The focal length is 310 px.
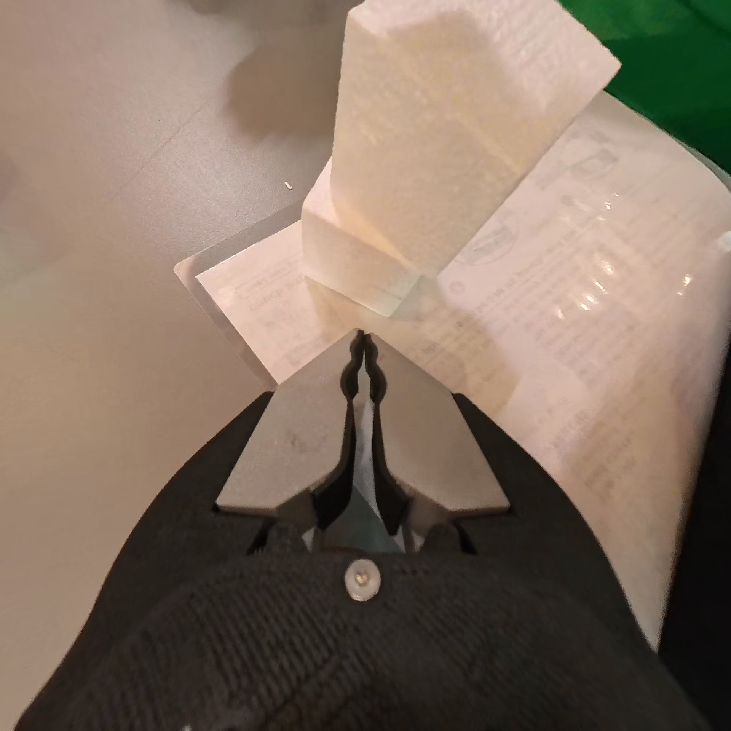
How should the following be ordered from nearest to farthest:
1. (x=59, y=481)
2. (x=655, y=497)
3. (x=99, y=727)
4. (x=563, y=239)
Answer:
(x=99, y=727)
(x=59, y=481)
(x=655, y=497)
(x=563, y=239)

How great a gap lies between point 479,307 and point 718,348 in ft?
0.520

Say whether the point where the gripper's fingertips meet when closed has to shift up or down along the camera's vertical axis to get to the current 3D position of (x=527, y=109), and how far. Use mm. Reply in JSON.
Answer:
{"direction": "up", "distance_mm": 34}

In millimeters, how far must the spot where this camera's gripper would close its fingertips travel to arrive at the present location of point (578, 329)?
122

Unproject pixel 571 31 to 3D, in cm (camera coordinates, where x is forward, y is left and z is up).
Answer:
(6.2, -4.1, 6.7)

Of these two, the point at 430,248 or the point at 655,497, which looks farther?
the point at 655,497

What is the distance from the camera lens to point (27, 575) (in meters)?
0.110

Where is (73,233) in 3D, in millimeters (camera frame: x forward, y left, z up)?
(134, 128, 57)

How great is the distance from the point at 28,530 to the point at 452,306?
0.200 meters

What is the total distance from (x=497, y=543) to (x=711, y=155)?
351mm

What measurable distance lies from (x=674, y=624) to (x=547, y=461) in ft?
0.287

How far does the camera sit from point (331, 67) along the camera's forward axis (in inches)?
7.06

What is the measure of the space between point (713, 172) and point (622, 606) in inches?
13.01

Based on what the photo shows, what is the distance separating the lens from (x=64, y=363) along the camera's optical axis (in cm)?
12.4

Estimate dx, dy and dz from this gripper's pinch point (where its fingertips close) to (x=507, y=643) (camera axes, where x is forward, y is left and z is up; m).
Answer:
(-0.109, -0.020, -0.054)

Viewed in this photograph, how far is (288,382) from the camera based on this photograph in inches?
3.96

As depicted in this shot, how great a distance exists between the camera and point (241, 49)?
0.169 meters

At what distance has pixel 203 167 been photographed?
0.152 meters

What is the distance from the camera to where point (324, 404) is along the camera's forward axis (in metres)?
0.092

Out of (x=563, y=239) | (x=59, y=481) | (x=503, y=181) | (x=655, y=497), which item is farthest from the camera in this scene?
(x=563, y=239)

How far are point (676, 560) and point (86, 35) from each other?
0.388 meters

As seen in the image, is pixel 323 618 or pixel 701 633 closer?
pixel 323 618

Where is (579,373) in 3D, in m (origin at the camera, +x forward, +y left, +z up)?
(0.166, -0.116, -0.004)

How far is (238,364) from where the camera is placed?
0.456 feet

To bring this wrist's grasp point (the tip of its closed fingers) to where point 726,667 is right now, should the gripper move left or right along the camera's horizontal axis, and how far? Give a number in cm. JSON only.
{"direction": "right", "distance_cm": 14.4}

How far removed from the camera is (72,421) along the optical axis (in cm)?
12.2

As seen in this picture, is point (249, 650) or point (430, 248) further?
point (430, 248)
